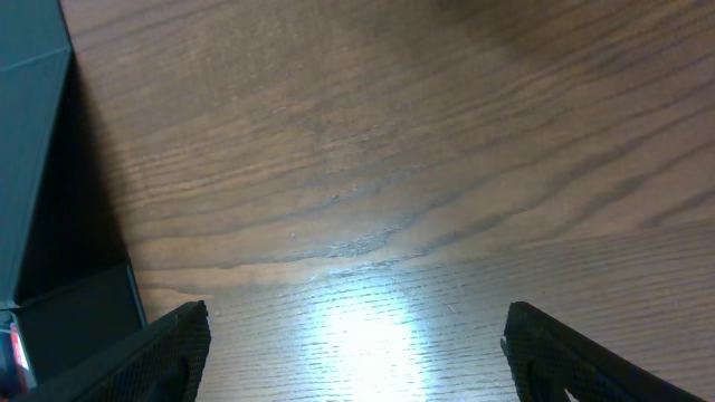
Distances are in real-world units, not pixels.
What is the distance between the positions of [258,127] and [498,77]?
0.501ft

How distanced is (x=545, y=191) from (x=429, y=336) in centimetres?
11.8

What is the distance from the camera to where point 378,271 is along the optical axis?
0.240 metres

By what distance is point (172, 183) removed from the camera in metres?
0.264

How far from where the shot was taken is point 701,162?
191mm

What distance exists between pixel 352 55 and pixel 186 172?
14.4cm

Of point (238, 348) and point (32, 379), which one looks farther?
point (238, 348)

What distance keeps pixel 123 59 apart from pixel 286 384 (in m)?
0.265

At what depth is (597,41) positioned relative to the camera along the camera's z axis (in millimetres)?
193

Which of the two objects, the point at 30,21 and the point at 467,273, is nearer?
the point at 467,273

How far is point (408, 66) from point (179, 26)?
158mm

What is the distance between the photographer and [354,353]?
0.833 ft

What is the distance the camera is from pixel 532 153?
8.22 inches

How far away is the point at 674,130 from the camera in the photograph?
19.2 centimetres

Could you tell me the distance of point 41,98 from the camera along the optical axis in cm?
25.6

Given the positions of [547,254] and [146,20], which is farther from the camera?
[146,20]

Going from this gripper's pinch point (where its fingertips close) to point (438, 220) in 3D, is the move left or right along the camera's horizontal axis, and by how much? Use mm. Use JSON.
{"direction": "right", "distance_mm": 53}

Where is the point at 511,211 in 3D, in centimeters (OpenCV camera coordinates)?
(9.4, 0.7, 21.6)

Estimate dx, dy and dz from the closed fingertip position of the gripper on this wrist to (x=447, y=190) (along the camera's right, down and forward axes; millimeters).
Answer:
(57, -40, 128)

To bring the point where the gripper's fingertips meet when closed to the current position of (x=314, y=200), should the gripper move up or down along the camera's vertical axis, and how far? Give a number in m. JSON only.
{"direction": "up", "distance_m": 0.034}

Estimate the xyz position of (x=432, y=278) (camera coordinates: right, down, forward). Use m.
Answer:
(0.051, 0.051, 0.233)

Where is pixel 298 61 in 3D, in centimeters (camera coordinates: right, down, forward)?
(-3.5, -8.7, 23.0)

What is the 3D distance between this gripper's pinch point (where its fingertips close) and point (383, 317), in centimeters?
15.8

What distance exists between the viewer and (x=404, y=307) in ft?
0.789

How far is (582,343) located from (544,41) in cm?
18.2
